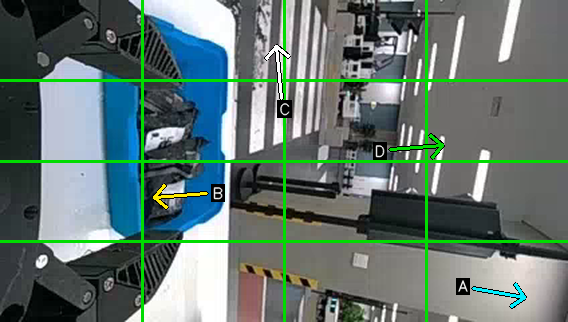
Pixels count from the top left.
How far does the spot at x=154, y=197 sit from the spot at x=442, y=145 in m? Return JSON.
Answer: {"answer_m": 6.5}
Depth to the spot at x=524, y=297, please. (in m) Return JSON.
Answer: {"answer_m": 2.2}
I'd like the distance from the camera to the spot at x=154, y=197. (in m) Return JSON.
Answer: {"answer_m": 0.4}
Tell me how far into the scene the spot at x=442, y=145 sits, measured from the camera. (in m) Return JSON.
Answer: {"answer_m": 5.9}
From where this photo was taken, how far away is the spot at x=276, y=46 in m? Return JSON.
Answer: {"answer_m": 3.3}
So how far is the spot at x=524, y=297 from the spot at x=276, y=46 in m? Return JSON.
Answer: {"answer_m": 3.2}
